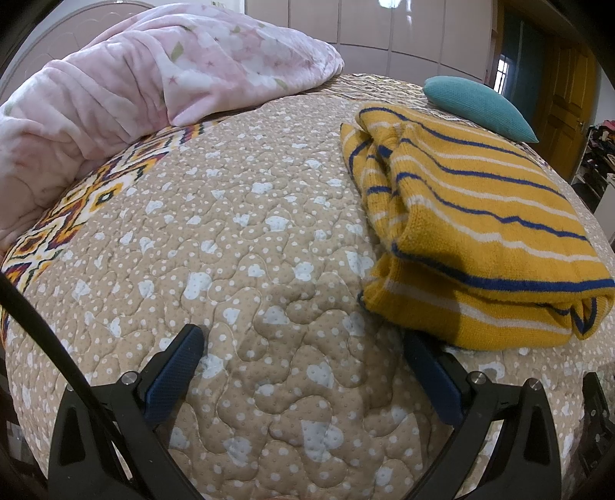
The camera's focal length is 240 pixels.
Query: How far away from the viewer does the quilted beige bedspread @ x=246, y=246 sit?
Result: That's 139 millimeters.
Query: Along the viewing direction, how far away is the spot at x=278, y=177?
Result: Around 192 millimeters.
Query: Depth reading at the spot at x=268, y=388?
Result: Close to 87 millimeters.
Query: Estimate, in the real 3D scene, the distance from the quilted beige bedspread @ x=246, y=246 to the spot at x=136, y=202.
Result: About 131 millimeters apart.
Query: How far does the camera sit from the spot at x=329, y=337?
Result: 103 millimeters from the camera.
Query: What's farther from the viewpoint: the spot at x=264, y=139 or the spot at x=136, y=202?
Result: It would be the spot at x=264, y=139.
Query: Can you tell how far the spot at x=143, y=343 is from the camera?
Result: About 93 millimeters.
